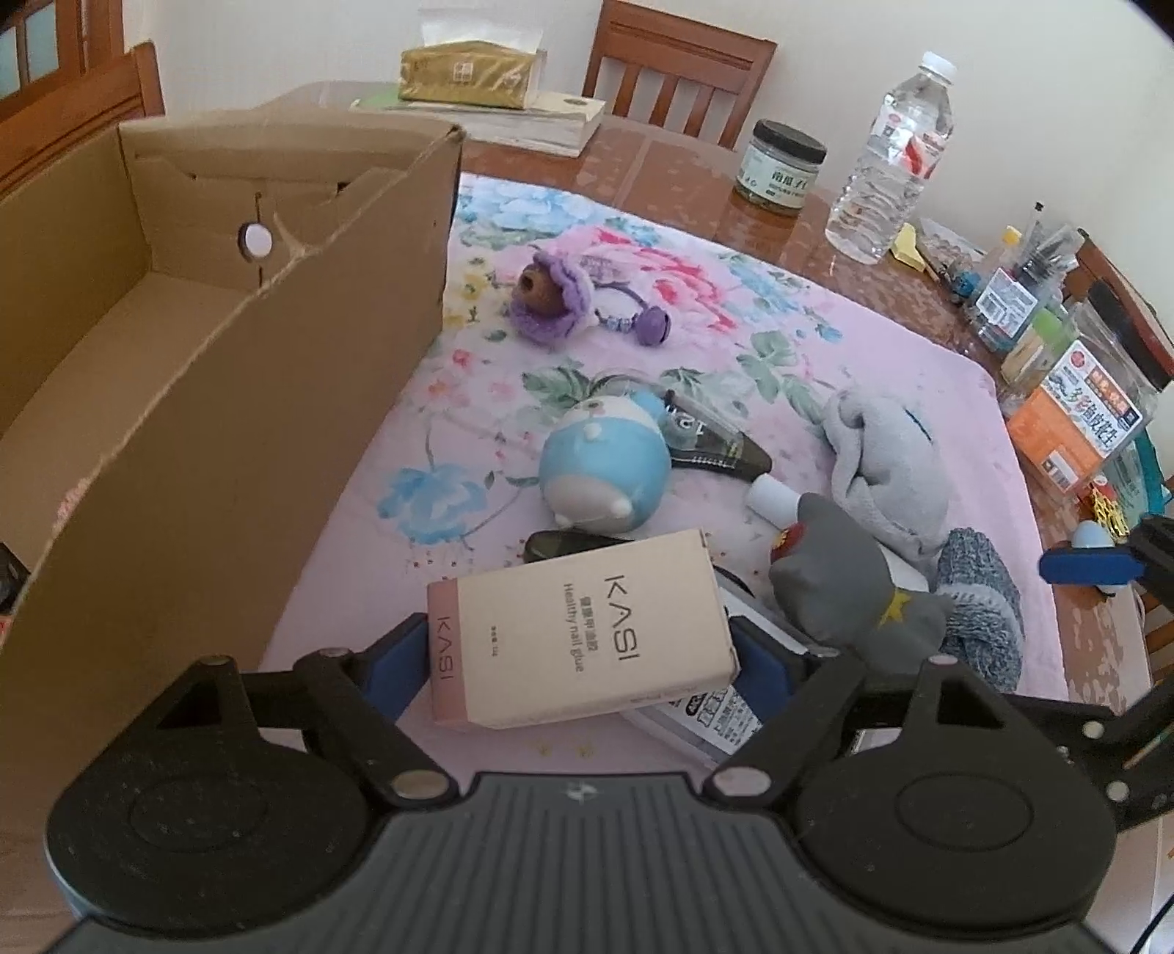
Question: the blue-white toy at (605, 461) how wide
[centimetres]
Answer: 4.5cm

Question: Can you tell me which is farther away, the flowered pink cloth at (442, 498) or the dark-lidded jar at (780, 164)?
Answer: the dark-lidded jar

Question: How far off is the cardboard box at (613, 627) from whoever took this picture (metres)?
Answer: 0.130m

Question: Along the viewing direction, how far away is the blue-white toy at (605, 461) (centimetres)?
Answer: 17.3cm

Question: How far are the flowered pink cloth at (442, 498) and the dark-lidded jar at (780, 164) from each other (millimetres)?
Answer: 425mm

